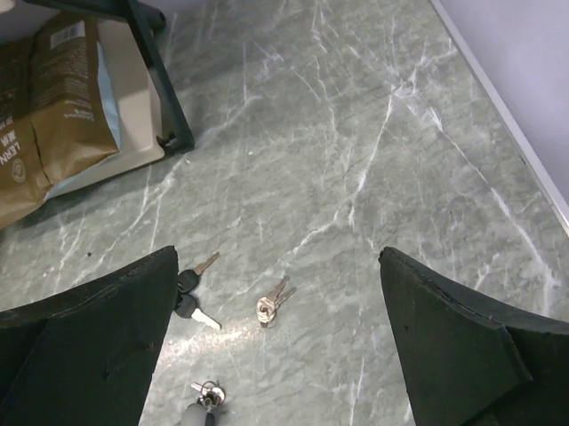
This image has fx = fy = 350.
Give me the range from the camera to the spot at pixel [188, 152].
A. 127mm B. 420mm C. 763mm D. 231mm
B
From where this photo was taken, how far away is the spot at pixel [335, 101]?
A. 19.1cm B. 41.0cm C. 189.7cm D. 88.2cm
B
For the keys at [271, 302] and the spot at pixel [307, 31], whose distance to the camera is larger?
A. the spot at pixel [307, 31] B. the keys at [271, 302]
A
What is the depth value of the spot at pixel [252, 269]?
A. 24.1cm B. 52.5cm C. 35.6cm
C
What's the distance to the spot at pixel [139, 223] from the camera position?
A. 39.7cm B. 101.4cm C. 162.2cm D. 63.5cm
A
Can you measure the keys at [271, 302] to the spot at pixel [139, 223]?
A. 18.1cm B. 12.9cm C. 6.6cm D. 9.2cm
A
